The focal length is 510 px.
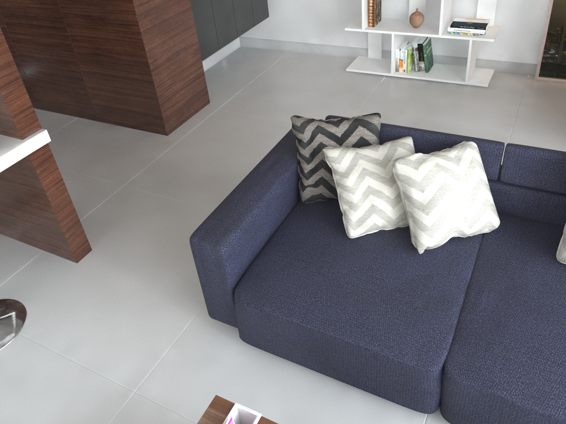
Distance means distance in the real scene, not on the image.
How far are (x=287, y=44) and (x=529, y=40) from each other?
210 cm

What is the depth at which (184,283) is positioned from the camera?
99.5 inches

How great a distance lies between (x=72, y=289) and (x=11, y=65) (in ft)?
3.63

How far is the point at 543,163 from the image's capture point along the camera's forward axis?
206cm

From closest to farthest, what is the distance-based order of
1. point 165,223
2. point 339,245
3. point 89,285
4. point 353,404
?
point 353,404, point 339,245, point 89,285, point 165,223

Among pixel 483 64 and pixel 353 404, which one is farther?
pixel 483 64

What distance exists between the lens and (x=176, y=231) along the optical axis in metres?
2.84

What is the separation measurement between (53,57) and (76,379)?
2.62 m

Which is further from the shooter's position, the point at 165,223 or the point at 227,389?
the point at 165,223

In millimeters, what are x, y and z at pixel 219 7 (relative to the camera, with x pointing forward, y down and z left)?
(3928, -1626, 506)

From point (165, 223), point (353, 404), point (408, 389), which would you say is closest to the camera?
point (408, 389)

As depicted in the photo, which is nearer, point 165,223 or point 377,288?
point 377,288

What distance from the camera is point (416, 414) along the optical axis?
191 cm

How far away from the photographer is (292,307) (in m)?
1.95

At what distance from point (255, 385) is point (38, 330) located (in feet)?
3.50

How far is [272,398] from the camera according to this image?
2.01 m

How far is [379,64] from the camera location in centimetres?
426

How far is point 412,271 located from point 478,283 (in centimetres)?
24

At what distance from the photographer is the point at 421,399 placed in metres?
1.82

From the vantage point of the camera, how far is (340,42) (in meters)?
4.48

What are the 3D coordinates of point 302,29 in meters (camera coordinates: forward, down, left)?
(4.57, -1.68, -0.18)

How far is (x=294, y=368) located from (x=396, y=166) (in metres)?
0.91

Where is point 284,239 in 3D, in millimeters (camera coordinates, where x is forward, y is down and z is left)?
(2235, 120, -7)
